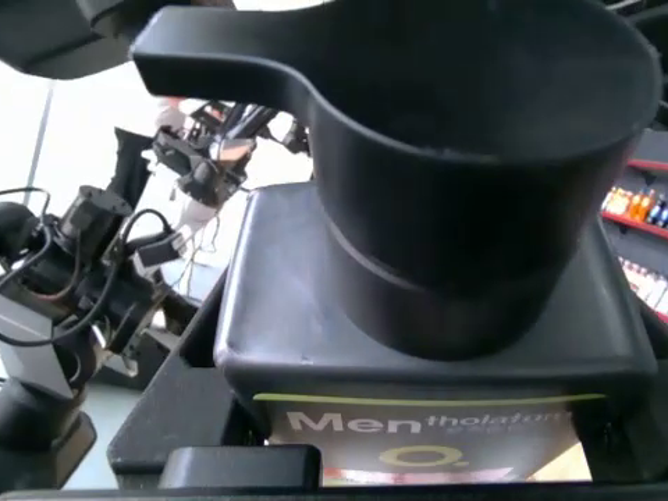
From where the picture was taken, the point at (29, 260) is about 420mm away.
Between the point at (131, 162) and the point at (75, 380), the greater distance from the camera belongs to the point at (131, 162).
The distance from the camera to the point at (41, 441) is 506mm.
From the lens, the point at (39, 387) is about 486mm away.
The estimated distance from the point at (29, 260) to the point at (50, 376) is 136mm.
